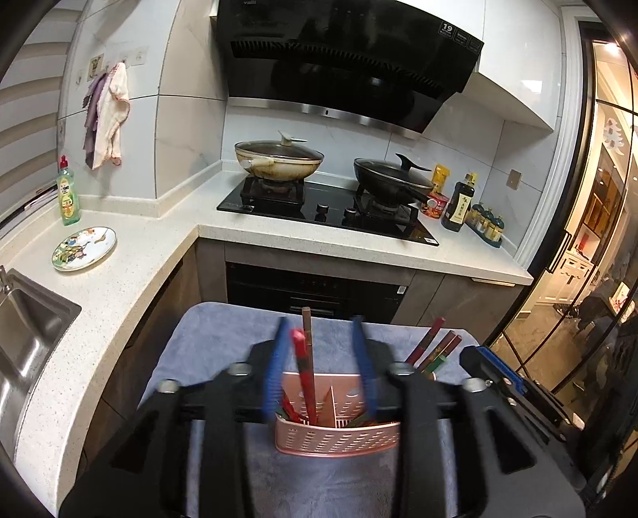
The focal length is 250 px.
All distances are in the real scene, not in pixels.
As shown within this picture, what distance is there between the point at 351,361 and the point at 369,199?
2.361 feet

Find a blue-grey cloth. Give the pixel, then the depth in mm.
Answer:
(223, 335), 421 mm

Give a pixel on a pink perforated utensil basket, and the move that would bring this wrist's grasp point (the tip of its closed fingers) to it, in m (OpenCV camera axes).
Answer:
(337, 442), offset (0.021, 0.179, 0.094)

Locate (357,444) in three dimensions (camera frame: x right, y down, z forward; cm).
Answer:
(4.6, 22.5, 23.2)

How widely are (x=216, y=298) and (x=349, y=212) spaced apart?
53.2 centimetres

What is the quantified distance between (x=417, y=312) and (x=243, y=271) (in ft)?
2.059

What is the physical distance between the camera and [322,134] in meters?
1.025

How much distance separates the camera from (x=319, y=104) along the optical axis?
0.886 m

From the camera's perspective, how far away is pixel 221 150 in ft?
3.402

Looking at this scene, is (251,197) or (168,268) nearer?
(168,268)

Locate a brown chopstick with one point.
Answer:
(309,343)

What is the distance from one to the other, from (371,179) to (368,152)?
1.172ft

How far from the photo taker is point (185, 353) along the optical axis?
0.365 metres

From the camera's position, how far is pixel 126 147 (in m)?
0.477

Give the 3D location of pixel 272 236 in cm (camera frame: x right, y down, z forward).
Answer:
(-12.5, -5.7, 64.0)

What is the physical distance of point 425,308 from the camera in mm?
836

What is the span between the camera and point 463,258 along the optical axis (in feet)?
2.492

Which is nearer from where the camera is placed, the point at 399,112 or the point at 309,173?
the point at 309,173

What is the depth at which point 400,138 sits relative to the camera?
1036 millimetres

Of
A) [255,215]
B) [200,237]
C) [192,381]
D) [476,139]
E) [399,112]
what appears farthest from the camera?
[476,139]
